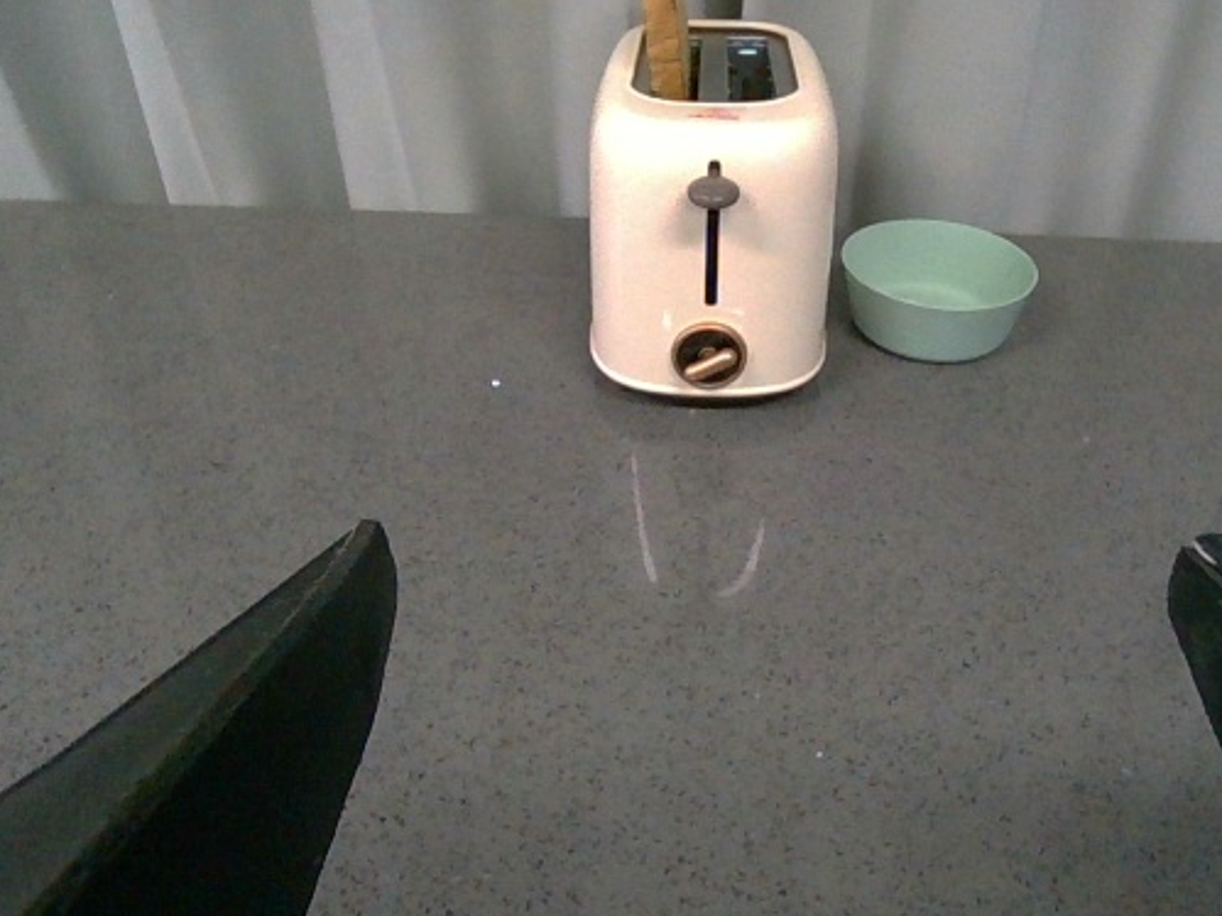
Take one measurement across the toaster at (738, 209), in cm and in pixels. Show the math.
Actual size ≈ 12.3 cm
Opposite edges: (591, 209), (833, 209)
Size in the image = 833 − 591 = 242 px
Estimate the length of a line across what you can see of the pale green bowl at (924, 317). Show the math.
Actual size ≈ 11.5 cm
Opposite edges: (848, 291), (1032, 291)
Size in the image = 1032 − 848 = 184 px
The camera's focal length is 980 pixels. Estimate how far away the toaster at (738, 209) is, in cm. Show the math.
Distance from the camera = focal length × actual size / size in the image = 980 × 12.3 / 242 = 49.8 cm
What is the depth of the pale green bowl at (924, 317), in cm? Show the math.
Distance from the camera = focal length × actual size / size in the image = 980 × 11.5 / 184 = 61.2 cm
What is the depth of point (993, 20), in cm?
66.0
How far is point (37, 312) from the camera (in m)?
0.638
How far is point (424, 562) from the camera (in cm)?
44.5
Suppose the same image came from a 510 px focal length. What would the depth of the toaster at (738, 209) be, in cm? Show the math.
Distance from the camera = focal length × actual size / size in the image = 510 × 12.3 / 242 = 25.9 cm
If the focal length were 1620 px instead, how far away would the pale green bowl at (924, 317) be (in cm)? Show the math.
Distance from the camera = focal length × actual size / size in the image = 1620 × 11.5 / 184 = 101.2 cm
